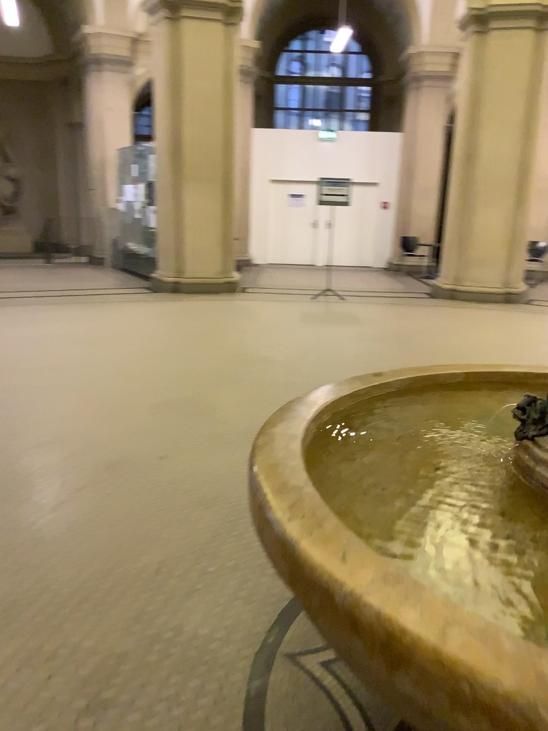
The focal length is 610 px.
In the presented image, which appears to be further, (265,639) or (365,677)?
(265,639)

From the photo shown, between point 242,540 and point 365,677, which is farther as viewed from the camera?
point 242,540

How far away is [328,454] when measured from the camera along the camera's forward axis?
5.80 feet

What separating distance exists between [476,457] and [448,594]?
2.30ft

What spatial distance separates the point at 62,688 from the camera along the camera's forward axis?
1.77m

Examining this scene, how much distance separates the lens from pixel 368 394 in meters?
2.09

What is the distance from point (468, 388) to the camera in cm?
231

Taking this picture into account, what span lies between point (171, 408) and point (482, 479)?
9.12 feet

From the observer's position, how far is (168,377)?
15.7ft

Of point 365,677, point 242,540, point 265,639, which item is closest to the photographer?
point 365,677

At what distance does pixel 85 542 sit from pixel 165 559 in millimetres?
366

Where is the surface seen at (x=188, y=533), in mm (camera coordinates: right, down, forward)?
(-362, 756, 2605)

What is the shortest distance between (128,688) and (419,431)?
117 centimetres

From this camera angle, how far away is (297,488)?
4.31 ft

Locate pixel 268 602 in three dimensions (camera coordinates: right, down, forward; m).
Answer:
(-0.02, 0.88, 2.19)

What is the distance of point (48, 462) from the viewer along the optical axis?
3.26 meters

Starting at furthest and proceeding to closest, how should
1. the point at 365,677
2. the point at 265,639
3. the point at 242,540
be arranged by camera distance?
the point at 242,540, the point at 265,639, the point at 365,677

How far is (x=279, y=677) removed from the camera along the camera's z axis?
183 centimetres

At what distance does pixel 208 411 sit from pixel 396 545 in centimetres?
283

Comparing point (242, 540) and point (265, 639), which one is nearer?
point (265, 639)

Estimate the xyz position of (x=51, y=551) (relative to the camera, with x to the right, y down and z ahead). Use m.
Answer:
(-0.89, 0.78, 2.44)

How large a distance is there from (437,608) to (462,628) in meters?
0.05

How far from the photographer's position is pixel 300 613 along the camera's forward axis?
209 centimetres
